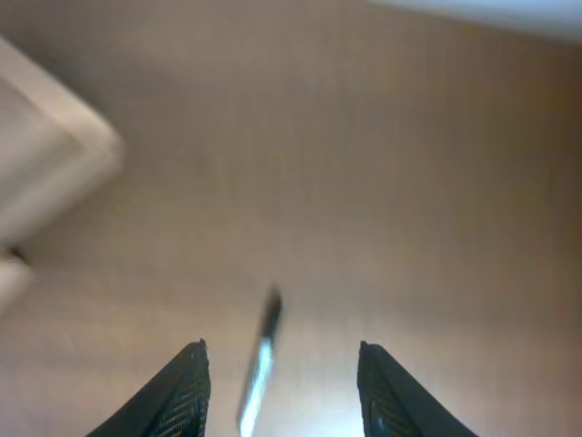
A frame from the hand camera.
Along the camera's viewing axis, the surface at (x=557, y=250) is 46.7 centimetres out.
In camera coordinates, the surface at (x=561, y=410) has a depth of 43.6 centimetres.
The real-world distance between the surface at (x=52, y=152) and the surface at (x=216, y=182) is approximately 16.1 centimetres.
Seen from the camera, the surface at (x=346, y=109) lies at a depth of 44.5 centimetres.
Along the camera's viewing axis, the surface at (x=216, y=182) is 40.5 centimetres out.
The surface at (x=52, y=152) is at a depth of 37.9 centimetres.
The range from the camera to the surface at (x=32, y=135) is 37.8 centimetres.
